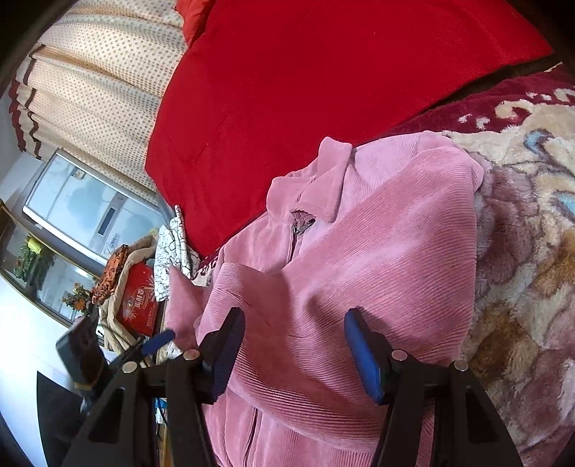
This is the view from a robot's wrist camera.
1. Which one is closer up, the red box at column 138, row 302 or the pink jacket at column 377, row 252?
the pink jacket
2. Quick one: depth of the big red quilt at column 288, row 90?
31.9 cm
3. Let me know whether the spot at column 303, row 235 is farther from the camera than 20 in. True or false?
false
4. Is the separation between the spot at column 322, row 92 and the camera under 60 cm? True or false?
true
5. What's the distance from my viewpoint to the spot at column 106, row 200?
99.2 cm
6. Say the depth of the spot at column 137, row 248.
85.6 cm
